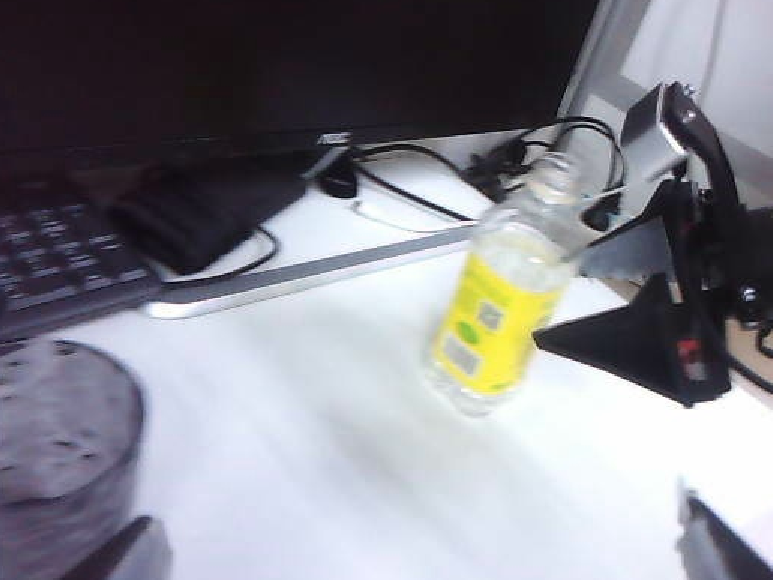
- Is the cup seen at (53,457) within a radius of 20 centimetres around the gripper fingertips? True or false?
- False
- Is the bottle seen at (496,307) within a radius of 50 centimetres around the gripper fingertips? True or false?
- True
